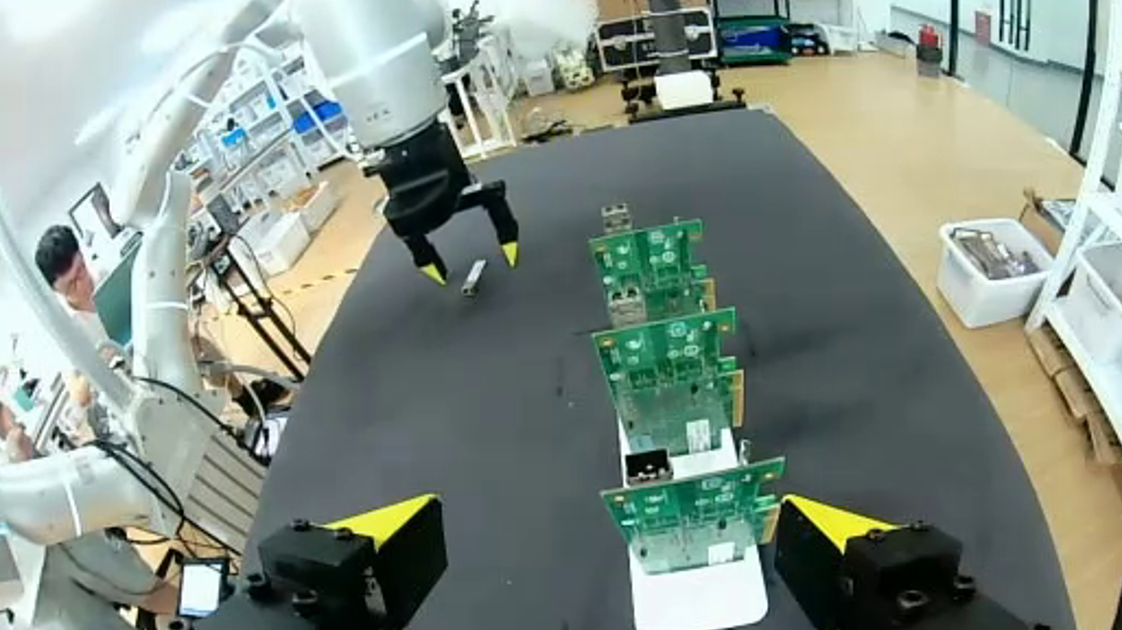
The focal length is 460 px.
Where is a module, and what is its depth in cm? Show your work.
Pixel: (679, 394)
Edges: (613, 398), (742, 374)
Size in pixels = sqrt((742 - 613)^2 + (398 - 374)^2) = 131 px
Real size ≈ 6.7 cm
Depth = focal length * real size / size in pixels = 460 * 6.7 / 131 = 23.5 cm
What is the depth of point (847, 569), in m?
0.07
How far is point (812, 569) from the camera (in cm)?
8.5
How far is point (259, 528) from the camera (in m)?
0.33
